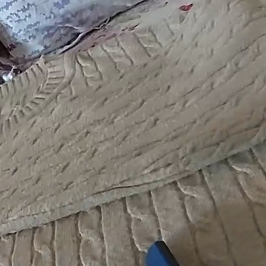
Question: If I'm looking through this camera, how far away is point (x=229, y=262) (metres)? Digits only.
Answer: 0.106

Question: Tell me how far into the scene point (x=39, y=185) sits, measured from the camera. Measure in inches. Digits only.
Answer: 7.2

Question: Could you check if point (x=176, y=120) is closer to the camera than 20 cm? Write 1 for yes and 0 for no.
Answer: 1

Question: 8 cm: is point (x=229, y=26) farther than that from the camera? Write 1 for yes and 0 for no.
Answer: 1

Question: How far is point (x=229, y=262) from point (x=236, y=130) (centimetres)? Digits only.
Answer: 6.6

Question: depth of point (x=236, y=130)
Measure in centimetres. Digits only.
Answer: 14.6

